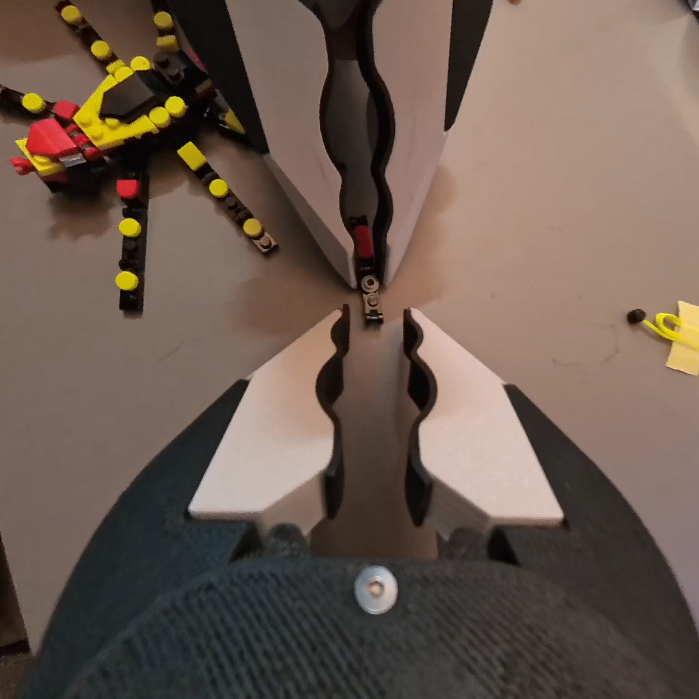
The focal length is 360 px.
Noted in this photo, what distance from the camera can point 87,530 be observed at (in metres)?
0.15

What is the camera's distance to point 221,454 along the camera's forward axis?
77 millimetres

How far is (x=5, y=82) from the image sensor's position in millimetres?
181

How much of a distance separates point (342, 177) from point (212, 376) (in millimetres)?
99

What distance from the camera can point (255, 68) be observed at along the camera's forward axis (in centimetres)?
10.5

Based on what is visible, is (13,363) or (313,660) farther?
(13,363)

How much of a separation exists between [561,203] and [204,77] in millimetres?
178

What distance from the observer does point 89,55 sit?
0.599ft

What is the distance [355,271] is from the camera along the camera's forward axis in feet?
0.50

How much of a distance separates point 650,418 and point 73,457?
0.25 metres

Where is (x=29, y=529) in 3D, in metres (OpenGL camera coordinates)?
(-0.124, -0.070, -0.154)

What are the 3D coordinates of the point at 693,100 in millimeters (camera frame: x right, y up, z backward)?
(190, 137, -177)

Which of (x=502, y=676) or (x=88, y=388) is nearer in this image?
(x=502, y=676)

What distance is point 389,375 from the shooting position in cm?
16.1

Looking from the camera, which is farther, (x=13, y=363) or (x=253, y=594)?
(x=13, y=363)

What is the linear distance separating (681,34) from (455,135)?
0.493 ft

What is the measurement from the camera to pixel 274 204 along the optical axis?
0.17 meters

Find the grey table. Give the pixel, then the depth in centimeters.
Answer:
(551, 193), 17.1 centimeters
